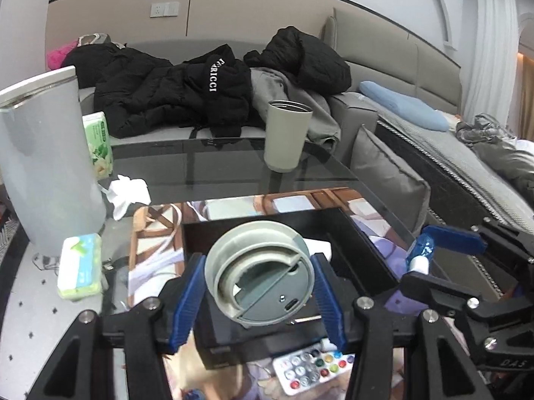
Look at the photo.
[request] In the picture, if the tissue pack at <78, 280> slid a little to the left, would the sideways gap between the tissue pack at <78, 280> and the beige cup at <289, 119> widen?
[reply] Yes.
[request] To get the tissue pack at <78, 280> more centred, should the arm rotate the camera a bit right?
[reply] No.
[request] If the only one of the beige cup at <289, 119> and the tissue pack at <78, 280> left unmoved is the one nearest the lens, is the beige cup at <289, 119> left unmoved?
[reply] No.
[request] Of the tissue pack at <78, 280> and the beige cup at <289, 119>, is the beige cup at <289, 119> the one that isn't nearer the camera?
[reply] Yes.
